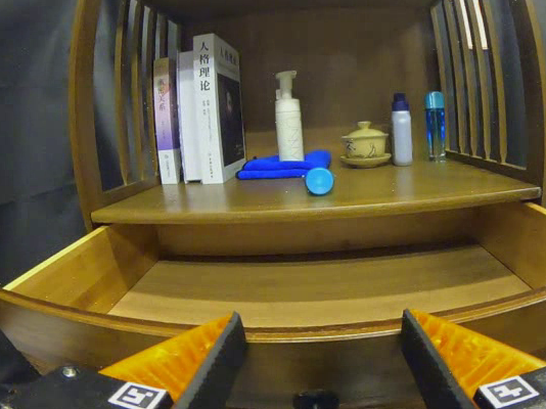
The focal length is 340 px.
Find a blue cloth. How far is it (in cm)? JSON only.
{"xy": [264, 168], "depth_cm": 52.8}
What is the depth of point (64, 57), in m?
0.768
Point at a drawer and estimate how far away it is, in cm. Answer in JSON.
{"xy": [518, 275], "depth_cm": 31.7}
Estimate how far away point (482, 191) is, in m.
0.330
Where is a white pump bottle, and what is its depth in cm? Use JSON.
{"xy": [287, 103], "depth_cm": 54.9}
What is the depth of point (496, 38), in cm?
37.7
